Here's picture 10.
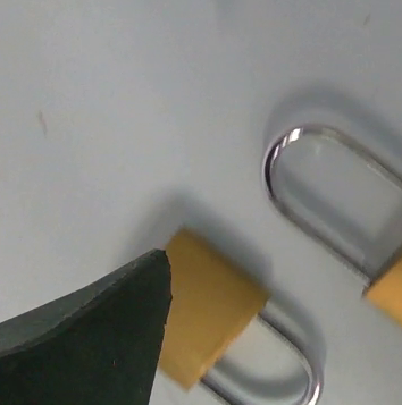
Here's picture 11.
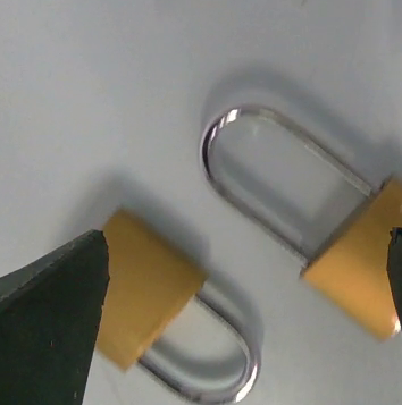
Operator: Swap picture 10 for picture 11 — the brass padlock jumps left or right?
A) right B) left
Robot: B) left
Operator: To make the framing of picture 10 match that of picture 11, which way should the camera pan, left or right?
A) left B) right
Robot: B) right
